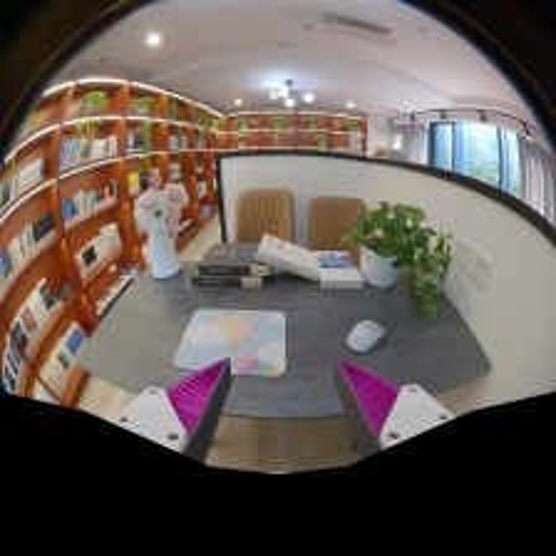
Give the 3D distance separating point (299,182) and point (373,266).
109.8 cm
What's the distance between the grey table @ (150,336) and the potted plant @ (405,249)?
73.3 cm
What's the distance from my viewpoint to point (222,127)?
375.2 cm
